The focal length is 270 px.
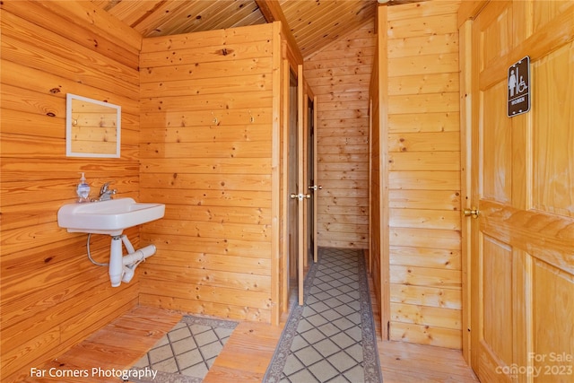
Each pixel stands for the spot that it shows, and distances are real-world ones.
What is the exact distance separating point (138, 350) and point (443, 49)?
107 inches

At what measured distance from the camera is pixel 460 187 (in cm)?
168

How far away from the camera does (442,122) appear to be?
5.61ft

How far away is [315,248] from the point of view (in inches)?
135

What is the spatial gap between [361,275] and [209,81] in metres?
2.48

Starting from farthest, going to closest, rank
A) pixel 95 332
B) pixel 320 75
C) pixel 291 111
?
pixel 320 75 > pixel 291 111 > pixel 95 332

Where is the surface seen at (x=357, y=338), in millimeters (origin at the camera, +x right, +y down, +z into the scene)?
(486, 1016, 1861)

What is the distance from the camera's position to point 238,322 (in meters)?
2.05

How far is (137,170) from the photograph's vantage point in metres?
2.25

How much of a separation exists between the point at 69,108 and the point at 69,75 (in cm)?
21

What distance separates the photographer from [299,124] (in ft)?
7.51

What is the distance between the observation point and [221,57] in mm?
2064

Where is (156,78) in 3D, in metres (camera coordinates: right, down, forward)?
(-1.07, -0.92, 2.20)

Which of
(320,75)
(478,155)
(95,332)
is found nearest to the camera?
(478,155)

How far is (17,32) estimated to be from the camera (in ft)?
4.63

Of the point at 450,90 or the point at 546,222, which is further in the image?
the point at 450,90

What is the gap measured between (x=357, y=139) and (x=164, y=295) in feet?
10.5

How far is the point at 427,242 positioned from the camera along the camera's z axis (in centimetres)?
175

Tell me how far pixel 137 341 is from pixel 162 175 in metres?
1.21

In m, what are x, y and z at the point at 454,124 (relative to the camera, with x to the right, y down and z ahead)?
(1.05, -0.42, 1.69)

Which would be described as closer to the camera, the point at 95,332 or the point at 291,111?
the point at 95,332

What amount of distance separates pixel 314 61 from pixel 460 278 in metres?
3.66

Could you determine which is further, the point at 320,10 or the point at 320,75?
the point at 320,75
